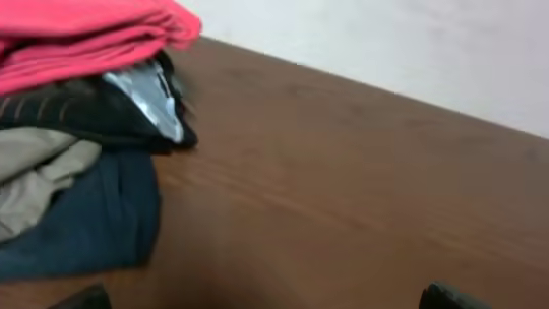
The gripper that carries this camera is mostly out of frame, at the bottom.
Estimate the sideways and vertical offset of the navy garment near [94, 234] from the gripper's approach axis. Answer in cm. Left 11.2 cm; down 5.2 cm
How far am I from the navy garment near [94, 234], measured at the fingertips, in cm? Approx. 16.3 cm
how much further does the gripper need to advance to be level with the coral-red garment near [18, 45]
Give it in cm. Approx. 17.6 cm
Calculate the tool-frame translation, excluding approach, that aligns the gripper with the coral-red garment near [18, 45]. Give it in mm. Left 173 mm; up 58 mm
